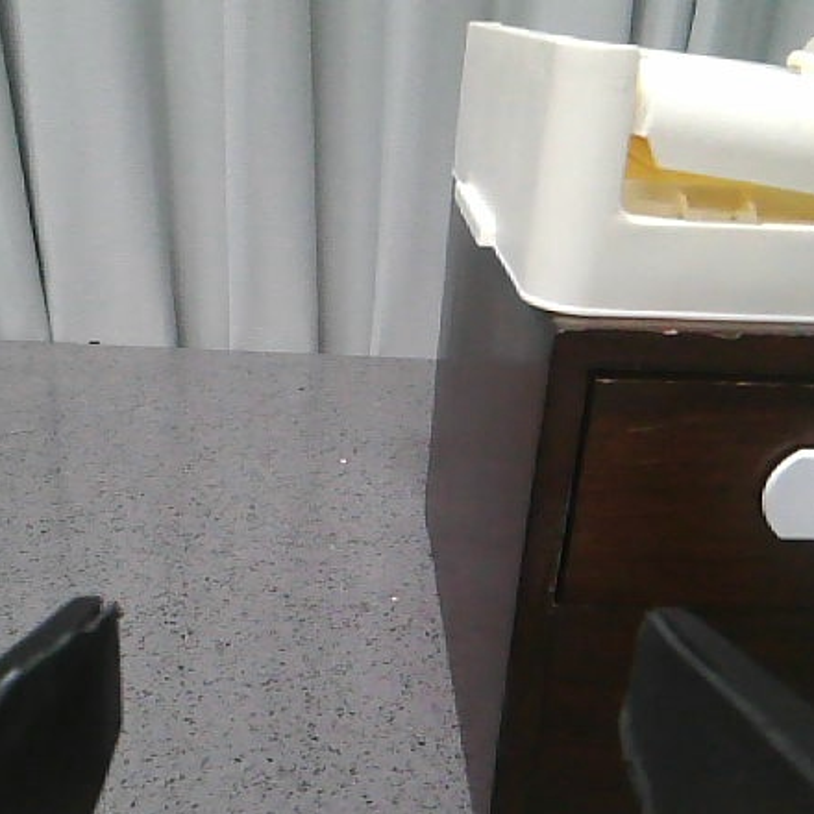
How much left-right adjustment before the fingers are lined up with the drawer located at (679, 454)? 91 mm to the right
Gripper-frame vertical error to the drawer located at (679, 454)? 37 mm down
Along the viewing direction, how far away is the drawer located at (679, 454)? 272 mm
